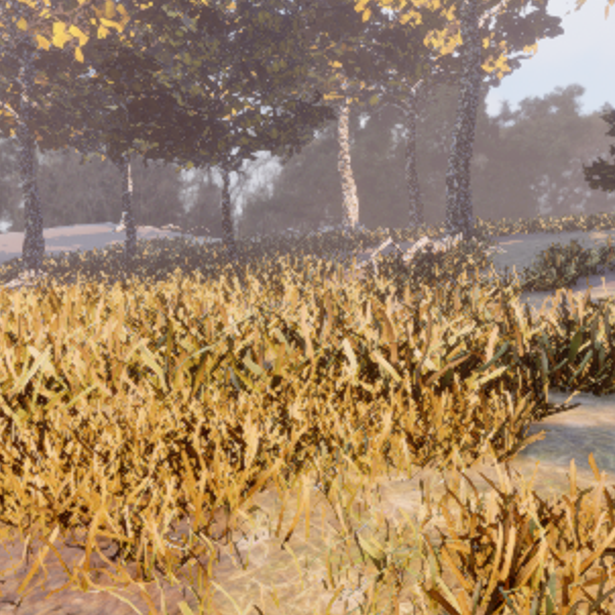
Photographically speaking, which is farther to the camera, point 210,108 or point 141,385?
point 210,108

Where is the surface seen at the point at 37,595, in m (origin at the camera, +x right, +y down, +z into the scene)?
(-1.62, 1.72, 3.74)

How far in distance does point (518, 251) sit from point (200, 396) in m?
29.6

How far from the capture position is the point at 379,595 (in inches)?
136

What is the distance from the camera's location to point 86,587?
3.69 m

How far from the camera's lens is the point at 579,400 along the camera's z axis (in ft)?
26.0

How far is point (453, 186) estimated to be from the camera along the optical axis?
36.5 meters

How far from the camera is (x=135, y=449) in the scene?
547 cm

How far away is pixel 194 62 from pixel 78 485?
35.2m

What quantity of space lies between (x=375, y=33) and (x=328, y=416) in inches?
1752

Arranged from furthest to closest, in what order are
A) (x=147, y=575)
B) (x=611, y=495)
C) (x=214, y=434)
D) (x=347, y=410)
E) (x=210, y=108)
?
1. (x=210, y=108)
2. (x=347, y=410)
3. (x=214, y=434)
4. (x=611, y=495)
5. (x=147, y=575)

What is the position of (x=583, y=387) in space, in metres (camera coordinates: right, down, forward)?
(3.30, 0.98, 8.19)

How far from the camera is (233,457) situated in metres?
5.29

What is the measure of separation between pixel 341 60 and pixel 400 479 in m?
45.5

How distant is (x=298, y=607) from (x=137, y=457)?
2.53m

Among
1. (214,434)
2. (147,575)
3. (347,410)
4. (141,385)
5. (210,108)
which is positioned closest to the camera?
(147,575)

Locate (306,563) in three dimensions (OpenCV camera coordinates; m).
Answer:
(-0.02, 1.49, 3.77)

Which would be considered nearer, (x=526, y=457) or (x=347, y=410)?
(x=526, y=457)

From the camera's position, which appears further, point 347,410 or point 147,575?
point 347,410

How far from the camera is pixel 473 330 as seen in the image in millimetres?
11150

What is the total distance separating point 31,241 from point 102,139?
945cm

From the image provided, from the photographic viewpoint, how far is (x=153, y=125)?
37.3 m

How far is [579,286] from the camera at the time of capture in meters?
20.8
